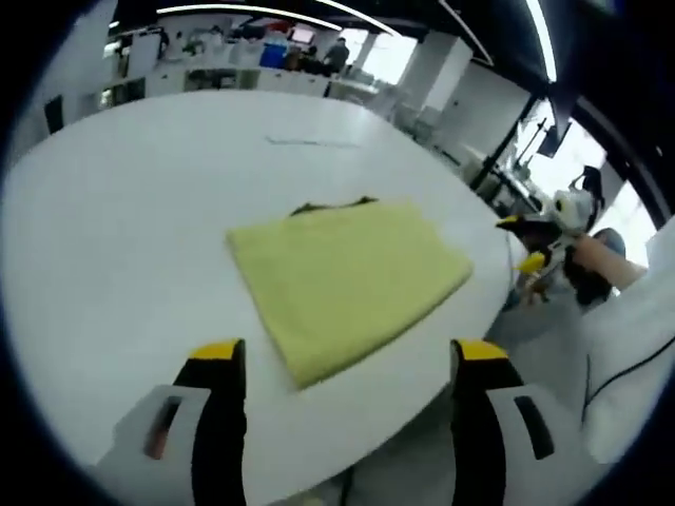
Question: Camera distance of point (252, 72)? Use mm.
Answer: About 1736mm.

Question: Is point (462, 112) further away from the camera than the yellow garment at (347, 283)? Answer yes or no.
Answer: Yes.

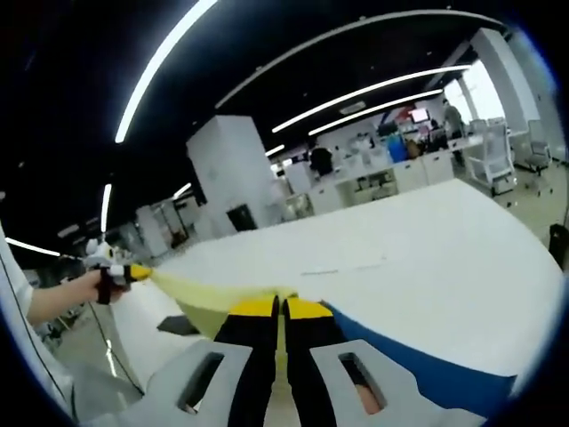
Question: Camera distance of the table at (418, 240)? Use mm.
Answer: About 441mm.

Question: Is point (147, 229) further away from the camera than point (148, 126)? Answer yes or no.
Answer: Yes.

